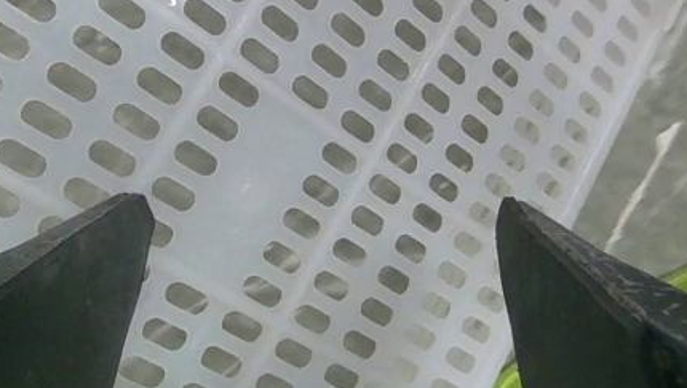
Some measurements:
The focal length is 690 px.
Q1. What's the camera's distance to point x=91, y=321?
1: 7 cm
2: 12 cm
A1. 2

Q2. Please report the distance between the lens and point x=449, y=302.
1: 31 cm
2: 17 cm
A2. 1

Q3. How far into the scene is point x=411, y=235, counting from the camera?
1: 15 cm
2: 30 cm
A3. 2

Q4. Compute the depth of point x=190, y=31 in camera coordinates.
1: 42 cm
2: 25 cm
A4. 2

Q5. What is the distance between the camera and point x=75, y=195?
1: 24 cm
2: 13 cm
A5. 1

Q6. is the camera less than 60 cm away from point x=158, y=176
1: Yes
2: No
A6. 1

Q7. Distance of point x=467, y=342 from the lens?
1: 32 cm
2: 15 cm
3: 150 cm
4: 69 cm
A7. 1

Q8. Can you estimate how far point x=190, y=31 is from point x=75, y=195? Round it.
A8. 7 cm.

